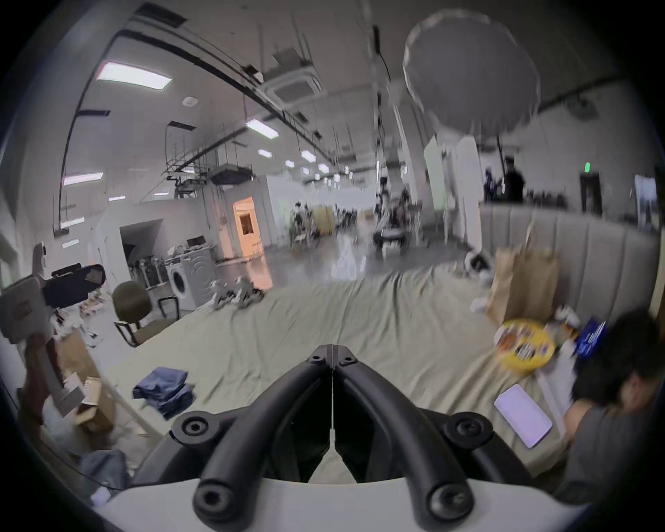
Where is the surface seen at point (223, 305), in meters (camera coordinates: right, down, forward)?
(-0.725, 0.258, 1.167)

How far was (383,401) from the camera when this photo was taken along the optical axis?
0.060 metres

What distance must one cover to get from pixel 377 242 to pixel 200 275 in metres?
3.436

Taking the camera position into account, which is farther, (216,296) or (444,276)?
(216,296)

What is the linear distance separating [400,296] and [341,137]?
307.75 inches

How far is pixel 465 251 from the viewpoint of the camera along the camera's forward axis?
2896 mm

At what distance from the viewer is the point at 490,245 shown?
0.892 m

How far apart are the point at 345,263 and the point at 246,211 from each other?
5436mm

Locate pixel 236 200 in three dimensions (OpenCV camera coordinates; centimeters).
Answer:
(-389.2, -269.4, 711.1)

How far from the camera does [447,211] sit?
3682 mm

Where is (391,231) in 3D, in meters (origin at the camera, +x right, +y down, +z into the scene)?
(1.267, -0.754, 4.056)

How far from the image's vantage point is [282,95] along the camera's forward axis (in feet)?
8.370

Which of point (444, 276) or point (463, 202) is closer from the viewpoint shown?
point (444, 276)

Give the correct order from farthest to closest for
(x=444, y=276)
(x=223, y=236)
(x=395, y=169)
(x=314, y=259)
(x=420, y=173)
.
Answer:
(x=223, y=236)
(x=395, y=169)
(x=420, y=173)
(x=314, y=259)
(x=444, y=276)

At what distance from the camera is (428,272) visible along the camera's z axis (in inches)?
41.94

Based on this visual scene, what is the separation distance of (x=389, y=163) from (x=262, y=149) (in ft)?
16.849

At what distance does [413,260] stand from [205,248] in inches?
128.24

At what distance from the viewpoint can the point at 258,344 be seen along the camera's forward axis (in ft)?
2.242

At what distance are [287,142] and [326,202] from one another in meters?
3.007

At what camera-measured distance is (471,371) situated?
0.374 m

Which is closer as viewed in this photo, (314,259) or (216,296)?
(216,296)

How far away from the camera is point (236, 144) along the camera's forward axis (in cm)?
630.3

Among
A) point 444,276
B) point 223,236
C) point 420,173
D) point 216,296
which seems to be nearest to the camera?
point 444,276
